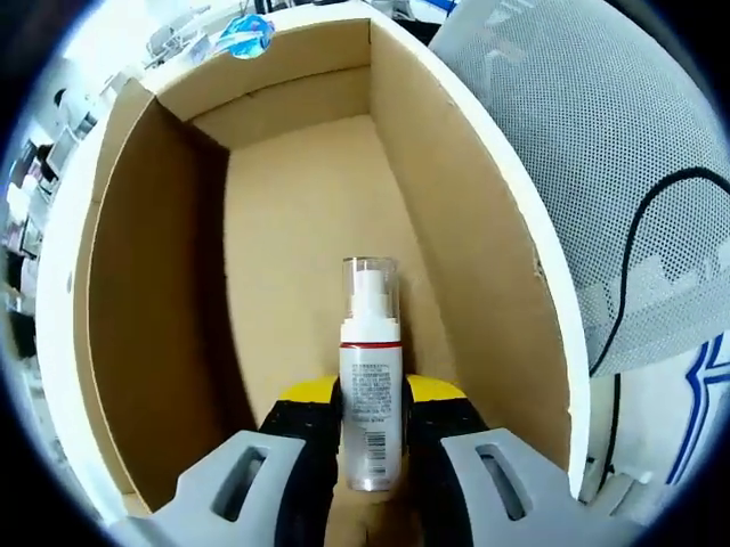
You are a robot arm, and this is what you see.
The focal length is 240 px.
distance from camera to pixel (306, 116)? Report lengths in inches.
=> Depth: 6.1 in.
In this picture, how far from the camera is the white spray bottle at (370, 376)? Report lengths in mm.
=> Its depth is about 97 mm.
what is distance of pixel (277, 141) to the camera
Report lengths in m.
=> Depth: 0.162 m.
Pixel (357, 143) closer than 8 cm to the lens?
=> nope
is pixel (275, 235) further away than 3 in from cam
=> yep
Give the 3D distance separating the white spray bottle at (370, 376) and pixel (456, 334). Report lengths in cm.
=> roughly 5.1 cm
